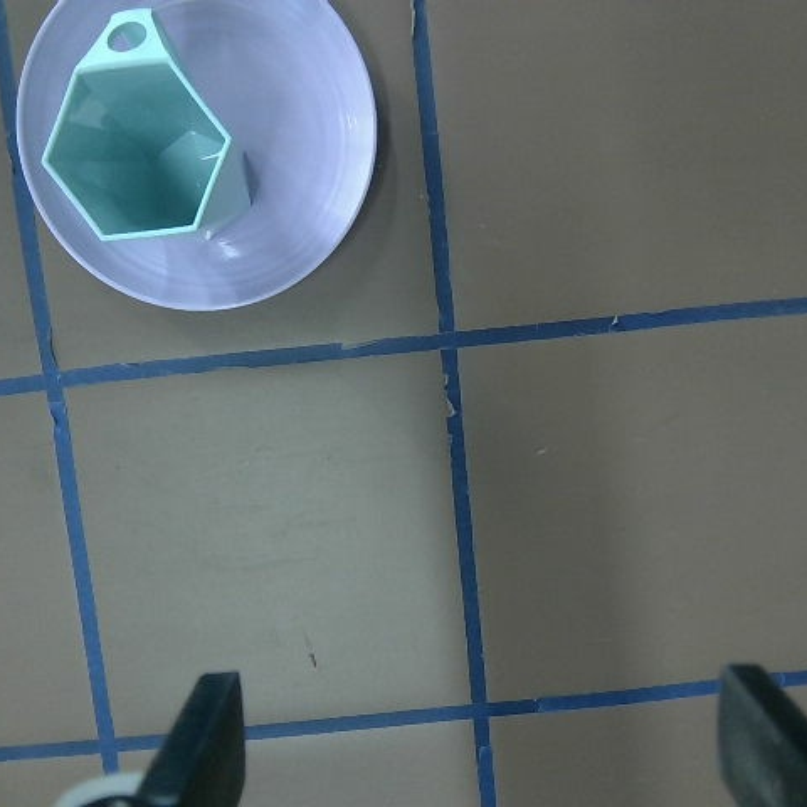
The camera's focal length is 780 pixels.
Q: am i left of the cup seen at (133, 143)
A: nope
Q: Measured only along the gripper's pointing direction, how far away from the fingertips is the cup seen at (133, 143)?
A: 0.288 m
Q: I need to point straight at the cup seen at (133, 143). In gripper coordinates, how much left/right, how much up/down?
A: left 0.168 m and up 0.173 m
